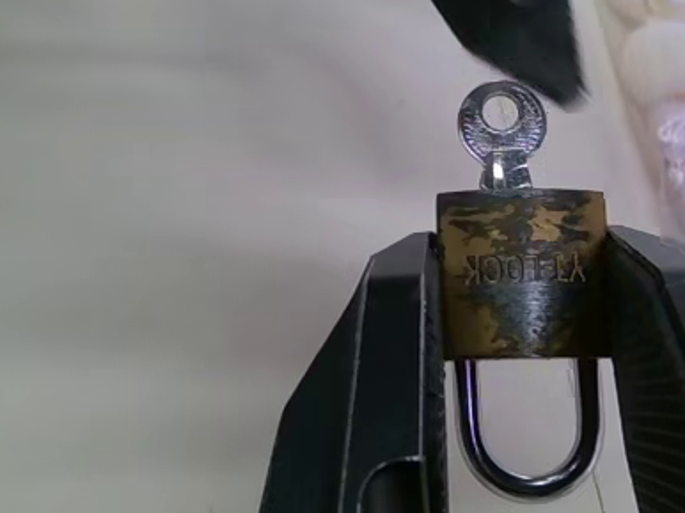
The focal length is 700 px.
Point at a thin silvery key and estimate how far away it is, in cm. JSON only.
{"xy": [499, 134], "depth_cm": 10.6}
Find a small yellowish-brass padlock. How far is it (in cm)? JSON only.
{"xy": [519, 268], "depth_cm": 9.4}
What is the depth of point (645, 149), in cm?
40.6
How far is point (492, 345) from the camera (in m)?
0.093
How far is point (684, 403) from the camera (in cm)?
6.4
